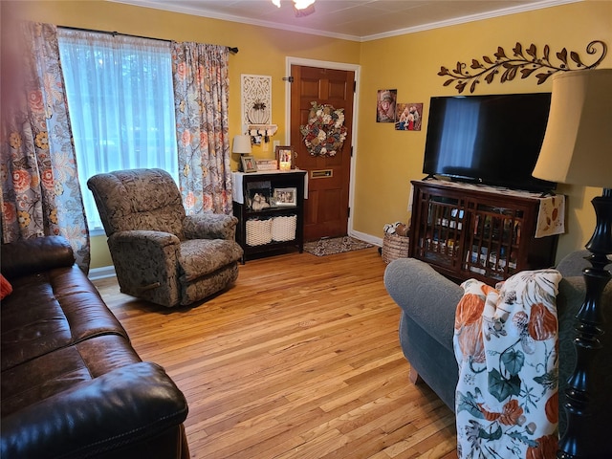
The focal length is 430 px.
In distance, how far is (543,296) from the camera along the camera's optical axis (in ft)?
4.81

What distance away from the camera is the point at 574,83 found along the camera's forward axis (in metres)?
1.25

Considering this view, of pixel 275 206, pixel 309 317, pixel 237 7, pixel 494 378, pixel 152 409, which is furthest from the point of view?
pixel 275 206

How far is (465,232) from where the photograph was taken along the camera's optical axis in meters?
3.80

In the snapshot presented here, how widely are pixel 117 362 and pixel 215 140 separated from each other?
9.72ft

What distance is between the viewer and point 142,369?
4.19 ft

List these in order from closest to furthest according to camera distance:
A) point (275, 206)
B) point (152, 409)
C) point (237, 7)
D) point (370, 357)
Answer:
point (152, 409) → point (370, 357) → point (237, 7) → point (275, 206)

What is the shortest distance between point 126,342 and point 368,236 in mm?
3877

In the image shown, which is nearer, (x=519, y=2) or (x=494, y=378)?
(x=494, y=378)

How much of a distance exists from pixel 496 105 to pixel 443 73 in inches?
31.1

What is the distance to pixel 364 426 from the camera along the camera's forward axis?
2.10 meters

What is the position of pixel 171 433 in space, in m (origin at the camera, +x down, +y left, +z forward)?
(0.58, 0.38, 1.22)

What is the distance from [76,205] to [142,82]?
1.21 metres

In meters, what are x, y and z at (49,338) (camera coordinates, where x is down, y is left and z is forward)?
(0.46, 1.08, 1.83)

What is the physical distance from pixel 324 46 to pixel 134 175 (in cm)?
264

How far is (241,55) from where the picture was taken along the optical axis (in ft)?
14.4

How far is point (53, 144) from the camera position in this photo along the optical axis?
3.48m

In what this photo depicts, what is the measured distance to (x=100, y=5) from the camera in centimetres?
355

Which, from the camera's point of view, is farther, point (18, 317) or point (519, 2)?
point (519, 2)

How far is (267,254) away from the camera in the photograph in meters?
4.75

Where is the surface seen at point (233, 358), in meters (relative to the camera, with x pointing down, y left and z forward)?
(0.79, 0.44, 2.67)

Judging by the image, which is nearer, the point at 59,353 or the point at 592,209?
the point at 59,353

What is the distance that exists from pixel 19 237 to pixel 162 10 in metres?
2.26
